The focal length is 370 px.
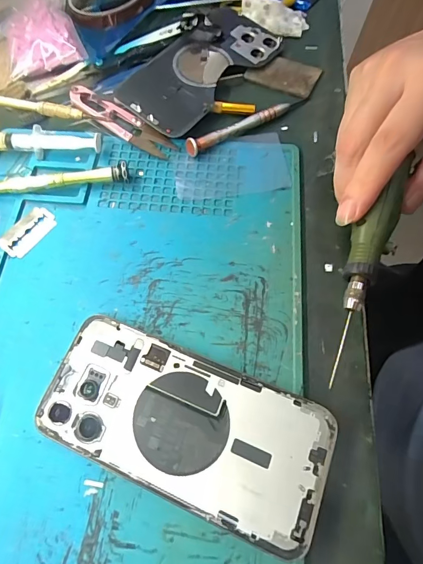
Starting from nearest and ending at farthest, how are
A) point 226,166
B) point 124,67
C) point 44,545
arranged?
point 44,545 < point 226,166 < point 124,67

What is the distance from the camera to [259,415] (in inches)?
8.35

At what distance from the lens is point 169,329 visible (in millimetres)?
238

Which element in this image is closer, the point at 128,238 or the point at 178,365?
the point at 178,365

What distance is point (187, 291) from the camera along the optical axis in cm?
24.8

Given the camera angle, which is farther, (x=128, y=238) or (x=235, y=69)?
(x=235, y=69)

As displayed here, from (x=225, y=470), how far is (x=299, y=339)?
0.09m

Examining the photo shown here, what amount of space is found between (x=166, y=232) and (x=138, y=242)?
0.071ft

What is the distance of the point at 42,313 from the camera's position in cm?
23.9

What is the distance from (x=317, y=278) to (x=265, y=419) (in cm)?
9.9

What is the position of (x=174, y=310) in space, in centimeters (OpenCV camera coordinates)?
(-2.5, 1.8, 24.3)

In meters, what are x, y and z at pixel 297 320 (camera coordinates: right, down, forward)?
(0.053, 0.024, 0.241)

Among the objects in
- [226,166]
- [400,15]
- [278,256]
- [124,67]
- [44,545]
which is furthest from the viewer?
[400,15]

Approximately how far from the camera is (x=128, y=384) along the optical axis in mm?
216

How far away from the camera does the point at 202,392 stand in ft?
0.71

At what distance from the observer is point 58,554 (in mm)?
190

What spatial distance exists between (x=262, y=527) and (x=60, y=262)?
0.656ft

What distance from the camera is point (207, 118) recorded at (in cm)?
29.7

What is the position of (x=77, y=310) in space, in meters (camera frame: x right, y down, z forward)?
(-0.090, 0.019, 0.241)

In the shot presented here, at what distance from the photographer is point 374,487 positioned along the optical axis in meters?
0.21

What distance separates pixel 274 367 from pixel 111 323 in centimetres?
10.5

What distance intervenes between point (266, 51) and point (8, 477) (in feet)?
1.24

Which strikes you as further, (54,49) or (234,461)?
(54,49)
